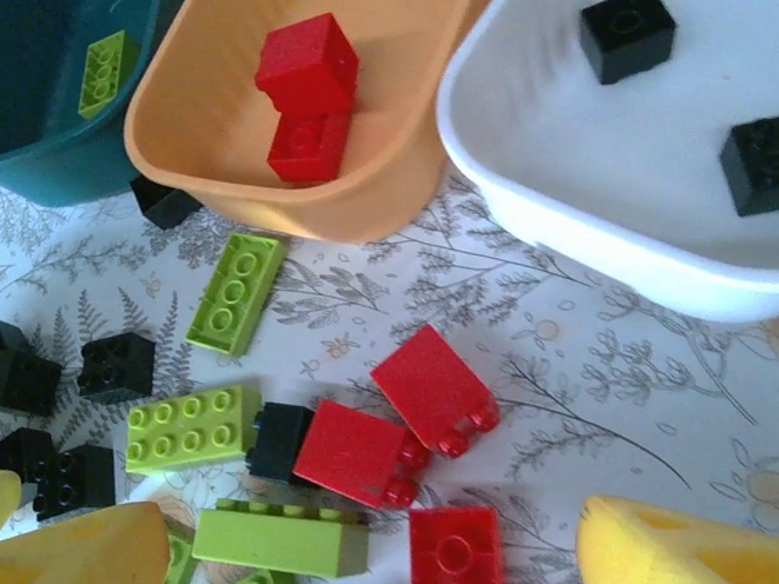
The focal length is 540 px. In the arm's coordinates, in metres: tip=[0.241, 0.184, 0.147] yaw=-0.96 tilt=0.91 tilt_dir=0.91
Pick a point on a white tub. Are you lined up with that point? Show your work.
White tub: at (602, 174)
Spot straight below the gripper: (482, 544)
Offset right in the image: about 0.068 m
Offset up in the image: about 0.154 m
Image right, in the arm's axes = (cos(yaw), sin(yaw)) = (cos(-0.96), sin(-0.96)) = (0.574, -0.819)
Image up, in the arm's axes = (-sin(yaw), cos(yaw)) = (0.819, 0.574)
Move = offset right * image right + offset up * image up = 0.068 * (0.574, -0.819) + 0.154 * (0.819, 0.574) = (0.165, 0.033) m
New position = tip + move = (0.241, 0.184) + (0.165, 0.033) = (0.406, 0.217) m
Length of the move = sqrt(0.165^2 + 0.033^2) = 0.168 m
Lined up (within 0.02 m)? 0.168 >= 0.02, so no
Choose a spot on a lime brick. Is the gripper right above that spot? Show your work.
Lime brick: at (228, 315)
Spot straight below the gripper: (482, 544)
Offset right in the image: about -0.121 m
Offset up in the image: about 0.114 m
Image right, in the arm's axes = (cos(yaw), sin(yaw)) = (cos(-0.96), sin(-0.96)) = (0.574, -0.819)
Image up, in the arm's axes = (-sin(yaw), cos(yaw)) = (0.819, 0.574)
Move = offset right * image right + offset up * image up = -0.121 * (0.574, -0.819) + 0.114 * (0.819, 0.574) = (0.024, 0.165) m
New position = tip + move = (0.241, 0.184) + (0.024, 0.165) = (0.265, 0.349) m
Length of the move = sqrt(0.024^2 + 0.165^2) = 0.167 m
Lined up (within 0.02 m)? 0.167 >= 0.02, so no
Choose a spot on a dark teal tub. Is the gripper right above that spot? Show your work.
Dark teal tub: at (13, 129)
Spot straight below the gripper: (482, 544)
Offset right in the image: about -0.297 m
Offset up in the image: about 0.278 m
Image right, in the arm's axes = (cos(yaw), sin(yaw)) = (cos(-0.96), sin(-0.96)) = (0.574, -0.819)
Image up, in the arm's axes = (-sin(yaw), cos(yaw)) = (0.819, 0.574)
Move = offset right * image right + offset up * image up = -0.297 * (0.574, -0.819) + 0.278 * (0.819, 0.574) = (0.057, 0.403) m
New position = tip + move = (0.241, 0.184) + (0.057, 0.403) = (0.298, 0.587) m
Length of the move = sqrt(0.057^2 + 0.403^2) = 0.407 m
Lined up (within 0.02 m)? 0.407 >= 0.02, so no
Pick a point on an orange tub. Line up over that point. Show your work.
Orange tub: at (200, 126)
Spot straight below the gripper: (482, 544)
Offset right in the image: about -0.135 m
Offset up in the image: about 0.225 m
Image right, in the arm's axes = (cos(yaw), sin(yaw)) = (cos(-0.96), sin(-0.96)) = (0.574, -0.819)
Image up, in the arm's axes = (-sin(yaw), cos(yaw)) = (0.819, 0.574)
Move = offset right * image right + offset up * image up = -0.135 * (0.574, -0.819) + 0.225 * (0.819, 0.574) = (0.107, 0.240) m
New position = tip + move = (0.241, 0.184) + (0.107, 0.240) = (0.348, 0.424) m
Length of the move = sqrt(0.107^2 + 0.240^2) = 0.263 m
Lined up to begin with (within 0.02 m)? 0.263 >= 0.02, so no
